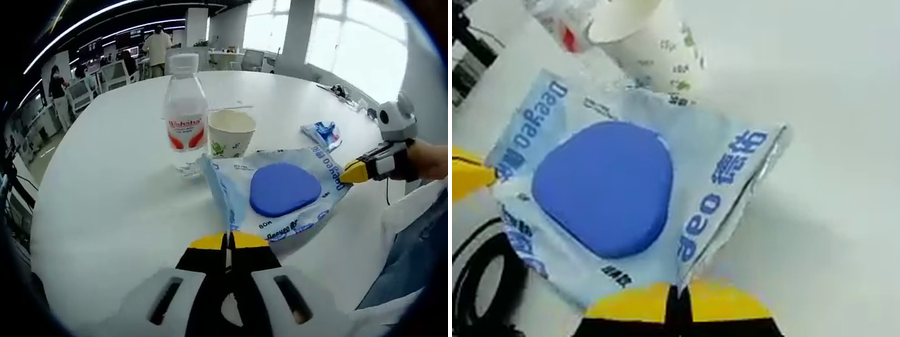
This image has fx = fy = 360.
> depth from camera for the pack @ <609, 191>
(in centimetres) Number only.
18.2
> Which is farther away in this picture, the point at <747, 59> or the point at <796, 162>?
point at <747, 59>
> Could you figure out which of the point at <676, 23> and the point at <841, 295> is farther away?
point at <676, 23>
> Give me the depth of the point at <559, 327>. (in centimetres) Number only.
21.3
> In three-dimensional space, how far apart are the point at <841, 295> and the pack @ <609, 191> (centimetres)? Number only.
12.6
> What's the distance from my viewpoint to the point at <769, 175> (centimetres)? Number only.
19.9
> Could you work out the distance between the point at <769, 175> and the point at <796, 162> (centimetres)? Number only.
1.7
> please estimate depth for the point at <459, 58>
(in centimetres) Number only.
171.0
